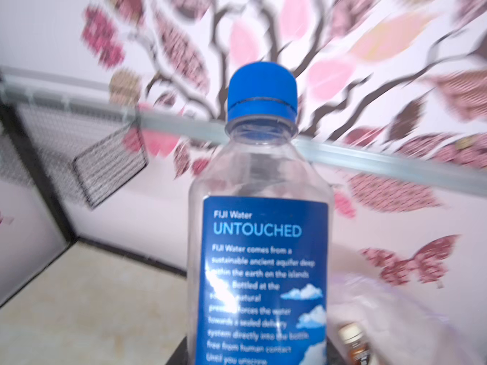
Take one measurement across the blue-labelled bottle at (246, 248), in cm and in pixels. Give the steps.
Physical span: about 4.4 cm
Endpoints: (189, 247), (328, 250)
Span in the image = sqrt((328 - 189)^2 + (250 - 247)^2) = 139 px
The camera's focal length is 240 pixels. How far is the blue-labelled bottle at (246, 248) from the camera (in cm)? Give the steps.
Distance from the camera = focal length * physical span / span in the image = 240 * 4.4 / 139 = 7.6 cm
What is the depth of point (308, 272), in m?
0.07
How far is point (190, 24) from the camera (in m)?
0.37
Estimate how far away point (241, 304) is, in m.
0.07
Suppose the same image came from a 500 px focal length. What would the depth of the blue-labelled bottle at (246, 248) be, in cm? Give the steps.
Distance from the camera = focal length * physical span / span in the image = 500 * 4.4 / 139 = 15.8 cm
